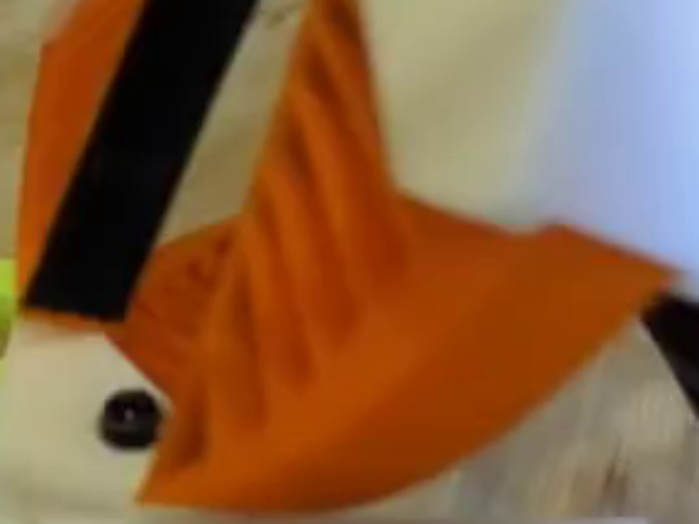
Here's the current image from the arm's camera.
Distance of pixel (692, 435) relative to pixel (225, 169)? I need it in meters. 0.265
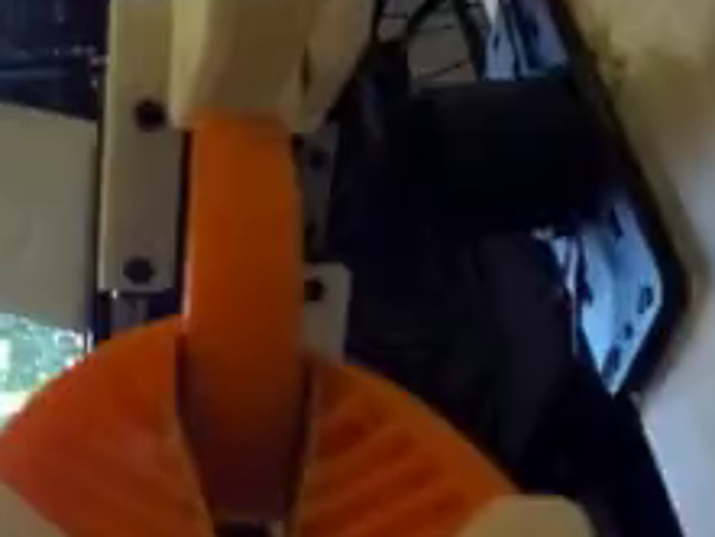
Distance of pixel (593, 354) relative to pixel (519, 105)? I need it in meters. 0.101
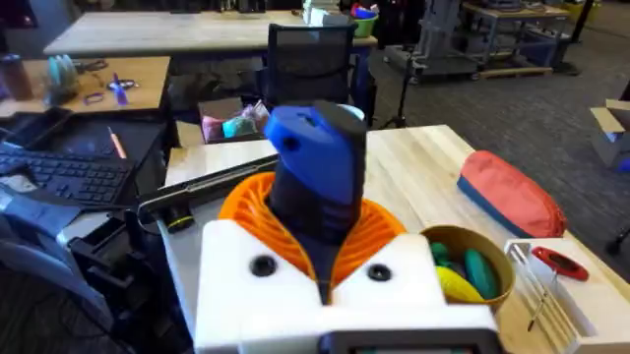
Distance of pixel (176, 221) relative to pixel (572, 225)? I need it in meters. 2.505
